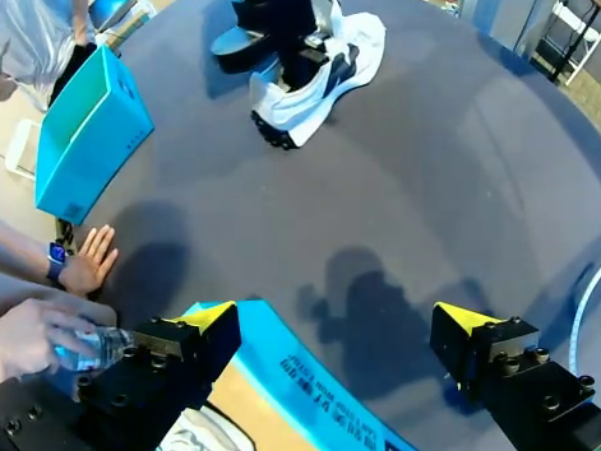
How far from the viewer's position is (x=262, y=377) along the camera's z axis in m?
0.192

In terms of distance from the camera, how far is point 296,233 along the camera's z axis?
0.351 meters

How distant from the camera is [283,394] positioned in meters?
0.191

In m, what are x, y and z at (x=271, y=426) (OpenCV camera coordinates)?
(-0.050, 0.272, 0.290)

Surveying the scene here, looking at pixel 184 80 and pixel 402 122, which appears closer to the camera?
pixel 402 122

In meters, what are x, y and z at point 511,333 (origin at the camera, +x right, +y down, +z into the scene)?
(0.064, 0.036, 0.060)

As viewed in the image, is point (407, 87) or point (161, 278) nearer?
point (407, 87)

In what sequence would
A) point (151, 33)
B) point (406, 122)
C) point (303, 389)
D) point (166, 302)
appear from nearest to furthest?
point (303, 389)
point (406, 122)
point (166, 302)
point (151, 33)

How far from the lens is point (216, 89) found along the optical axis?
45.6 cm

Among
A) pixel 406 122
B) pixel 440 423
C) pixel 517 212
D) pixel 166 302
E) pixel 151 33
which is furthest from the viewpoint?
pixel 151 33

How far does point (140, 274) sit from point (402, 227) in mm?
421

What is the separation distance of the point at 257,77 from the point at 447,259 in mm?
328

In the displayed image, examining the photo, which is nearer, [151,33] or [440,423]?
[440,423]

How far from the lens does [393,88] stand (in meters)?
0.366

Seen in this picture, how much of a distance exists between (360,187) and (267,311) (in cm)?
19.8

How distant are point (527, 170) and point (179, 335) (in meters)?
0.440

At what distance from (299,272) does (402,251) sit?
0.131 metres

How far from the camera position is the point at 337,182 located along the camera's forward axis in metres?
0.354

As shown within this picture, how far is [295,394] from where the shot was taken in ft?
0.671

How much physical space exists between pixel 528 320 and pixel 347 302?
253 millimetres

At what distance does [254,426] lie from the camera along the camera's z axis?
287 mm

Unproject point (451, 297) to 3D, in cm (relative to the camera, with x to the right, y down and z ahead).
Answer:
(18.1, 9.2, 28.6)

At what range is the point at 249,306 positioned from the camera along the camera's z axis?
0.294 meters
